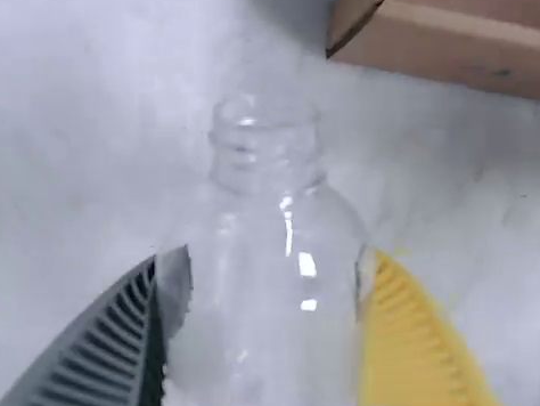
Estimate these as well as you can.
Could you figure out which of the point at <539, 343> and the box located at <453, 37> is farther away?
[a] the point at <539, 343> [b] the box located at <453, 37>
[a] the point at <539, 343>
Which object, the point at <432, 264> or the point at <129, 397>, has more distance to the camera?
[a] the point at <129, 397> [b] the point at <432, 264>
[b] the point at <432, 264>
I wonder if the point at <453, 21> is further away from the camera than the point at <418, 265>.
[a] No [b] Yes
[a] No
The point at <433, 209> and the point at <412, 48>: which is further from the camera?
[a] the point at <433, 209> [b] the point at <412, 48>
[a] the point at <433, 209>
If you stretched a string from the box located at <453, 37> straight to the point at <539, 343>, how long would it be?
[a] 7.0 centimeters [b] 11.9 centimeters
[b] 11.9 centimeters
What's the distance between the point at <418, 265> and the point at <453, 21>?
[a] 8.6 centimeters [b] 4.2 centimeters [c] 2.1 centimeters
[a] 8.6 centimeters
